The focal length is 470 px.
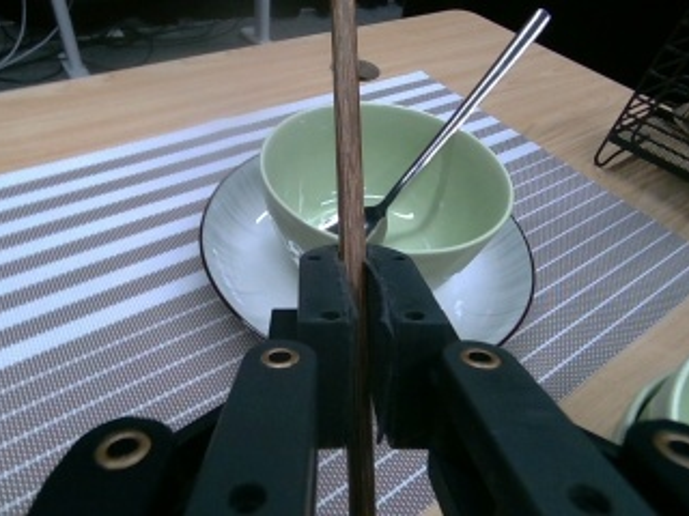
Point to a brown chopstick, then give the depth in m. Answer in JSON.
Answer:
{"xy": [345, 130], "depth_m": 0.113}

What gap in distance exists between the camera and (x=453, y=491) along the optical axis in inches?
2.71

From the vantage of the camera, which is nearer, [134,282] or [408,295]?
[408,295]

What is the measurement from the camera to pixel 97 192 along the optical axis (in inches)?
13.01

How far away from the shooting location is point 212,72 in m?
0.516

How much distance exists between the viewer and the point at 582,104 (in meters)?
0.551

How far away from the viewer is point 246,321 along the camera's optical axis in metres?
0.244

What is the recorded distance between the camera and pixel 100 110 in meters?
0.403

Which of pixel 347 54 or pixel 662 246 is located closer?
pixel 347 54

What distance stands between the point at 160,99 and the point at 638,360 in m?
0.451

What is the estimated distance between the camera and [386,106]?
328 millimetres

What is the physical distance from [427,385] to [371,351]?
0.016 m

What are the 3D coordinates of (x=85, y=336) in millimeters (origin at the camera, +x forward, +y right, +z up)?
(252, -146, -44)

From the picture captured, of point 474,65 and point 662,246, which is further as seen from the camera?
point 474,65

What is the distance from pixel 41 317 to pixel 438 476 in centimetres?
25.8

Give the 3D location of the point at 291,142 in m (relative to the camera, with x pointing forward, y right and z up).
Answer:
(0.316, -0.036, 0.078)

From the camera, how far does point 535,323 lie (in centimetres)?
31.6

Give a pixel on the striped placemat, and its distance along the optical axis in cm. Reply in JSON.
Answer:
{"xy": [44, 291], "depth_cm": 26.4}

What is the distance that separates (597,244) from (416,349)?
13.77 inches
